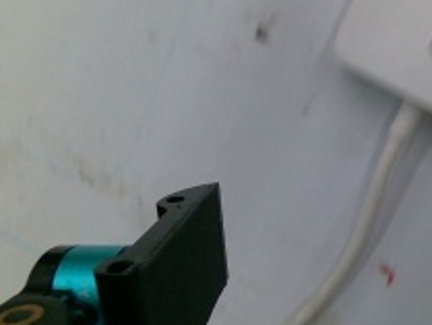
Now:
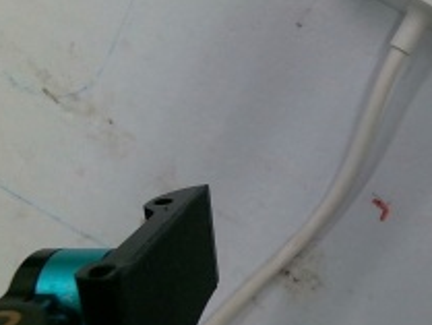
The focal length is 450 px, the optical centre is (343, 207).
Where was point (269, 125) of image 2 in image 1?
[282, 201]
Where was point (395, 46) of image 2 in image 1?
[395, 131]
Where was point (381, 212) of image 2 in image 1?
[387, 277]
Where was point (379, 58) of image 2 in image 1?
[380, 139]
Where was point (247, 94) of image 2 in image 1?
[260, 173]
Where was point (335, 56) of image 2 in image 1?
[340, 138]
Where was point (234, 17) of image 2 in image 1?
[246, 105]
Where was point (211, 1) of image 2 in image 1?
[225, 91]
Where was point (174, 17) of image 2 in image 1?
[192, 107]
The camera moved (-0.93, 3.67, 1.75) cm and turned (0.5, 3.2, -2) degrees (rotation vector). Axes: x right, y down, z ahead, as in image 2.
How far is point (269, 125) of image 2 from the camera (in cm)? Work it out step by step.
In image 1: (282, 201)
Lens distortion: small
Corrected for the turn = (282, 201) rotated by (-0.5, -3.2, 2) degrees = (256, 202)
Shift in y = 202 - 125 = 77 px
Pixels from centre = 202 - 207 = -5 px
Depth = (focal length · move down - pixels from centre · move ahead) / shift = (450 · 3.67 - (-5) · 1.75) / 77 = (1651.5 - (-8.75)) / 77 = 1660.25 / 77 = 21.6 cm
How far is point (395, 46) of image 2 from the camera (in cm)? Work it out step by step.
In image 1: (395, 131)
Lens distortion: small
Corrected for the turn = (395, 131) rotated by (-0.5, -3.2, 2) degrees = (372, 137)
Shift in y = 137 - 46 = 91 px
Pixels from centre = 137 - 207 = -70 px
Depth = (focal length · move down - pixels from centre · move ahead) / shift = (450 · 3.67 - (-70) · 1.75) / 91 = (1651.5 - (-122.5)) / 91 = 1774 / 91 = 19.5 cm
